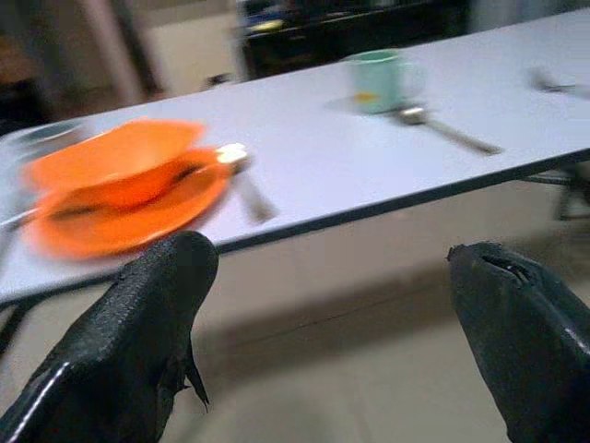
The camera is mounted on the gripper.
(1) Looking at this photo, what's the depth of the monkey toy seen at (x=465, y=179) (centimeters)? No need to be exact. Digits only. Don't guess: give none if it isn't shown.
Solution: none
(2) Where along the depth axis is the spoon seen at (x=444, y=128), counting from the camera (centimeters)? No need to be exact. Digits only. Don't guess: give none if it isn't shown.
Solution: 50
